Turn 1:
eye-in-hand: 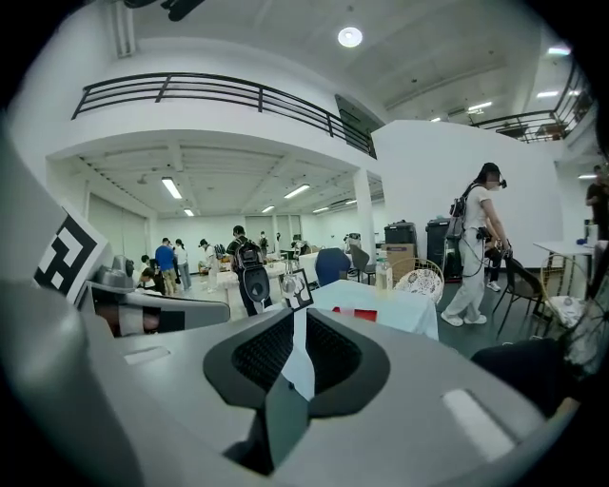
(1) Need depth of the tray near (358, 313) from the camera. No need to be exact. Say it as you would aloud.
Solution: Fifty-six centimetres.
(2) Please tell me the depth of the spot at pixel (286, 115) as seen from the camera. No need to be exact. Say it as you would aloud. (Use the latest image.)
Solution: Two hundred centimetres.
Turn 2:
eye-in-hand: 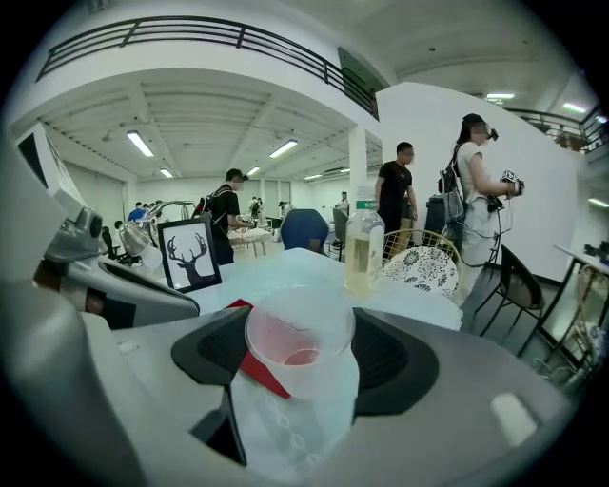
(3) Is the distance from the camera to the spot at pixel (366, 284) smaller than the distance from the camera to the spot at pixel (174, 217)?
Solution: Yep.
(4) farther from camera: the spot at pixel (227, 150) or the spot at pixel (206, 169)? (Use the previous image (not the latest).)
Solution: The spot at pixel (206, 169).
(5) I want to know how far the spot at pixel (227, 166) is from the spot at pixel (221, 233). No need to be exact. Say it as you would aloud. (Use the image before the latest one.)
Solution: Three hundred fifty-one centimetres.
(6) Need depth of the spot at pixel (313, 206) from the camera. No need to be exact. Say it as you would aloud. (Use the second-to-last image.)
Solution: Five hundred forty-nine centimetres.
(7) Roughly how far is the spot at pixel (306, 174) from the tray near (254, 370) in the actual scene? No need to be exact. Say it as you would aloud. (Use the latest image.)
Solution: Five hundred fifty-four centimetres.
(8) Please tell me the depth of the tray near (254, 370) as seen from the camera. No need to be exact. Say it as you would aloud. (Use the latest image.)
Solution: Fifteen centimetres.
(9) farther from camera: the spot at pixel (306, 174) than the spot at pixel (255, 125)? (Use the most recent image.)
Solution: Yep.
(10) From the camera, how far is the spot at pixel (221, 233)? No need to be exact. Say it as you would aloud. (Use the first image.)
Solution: Five hundred thirty-six centimetres.
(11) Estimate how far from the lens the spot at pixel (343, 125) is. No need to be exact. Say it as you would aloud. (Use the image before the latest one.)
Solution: Two hundred eighty-four centimetres.
